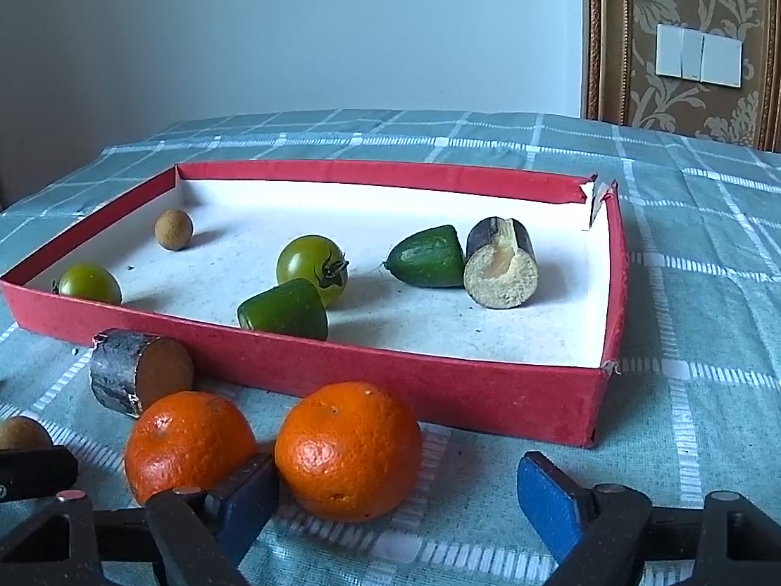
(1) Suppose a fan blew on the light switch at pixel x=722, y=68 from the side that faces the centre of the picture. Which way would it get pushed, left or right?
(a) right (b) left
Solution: (a)
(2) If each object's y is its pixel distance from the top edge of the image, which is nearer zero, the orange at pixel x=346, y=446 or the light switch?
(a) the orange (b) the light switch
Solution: (b)
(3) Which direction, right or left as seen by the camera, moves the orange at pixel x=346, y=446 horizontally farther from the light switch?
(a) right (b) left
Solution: (b)
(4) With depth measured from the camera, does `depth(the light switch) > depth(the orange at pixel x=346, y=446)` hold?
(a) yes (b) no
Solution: (a)
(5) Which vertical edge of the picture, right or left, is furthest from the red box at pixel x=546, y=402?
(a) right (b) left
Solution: (b)
